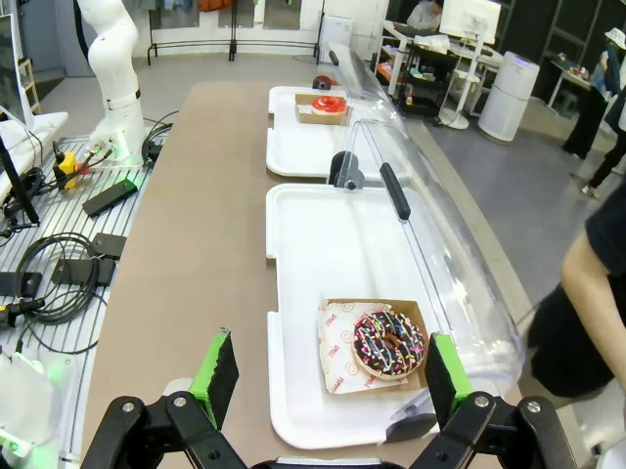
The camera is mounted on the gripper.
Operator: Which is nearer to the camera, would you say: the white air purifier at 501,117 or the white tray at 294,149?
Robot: The white tray.
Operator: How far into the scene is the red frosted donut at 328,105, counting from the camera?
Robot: 89.7cm.
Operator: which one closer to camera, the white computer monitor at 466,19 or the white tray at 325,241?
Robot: The white tray.
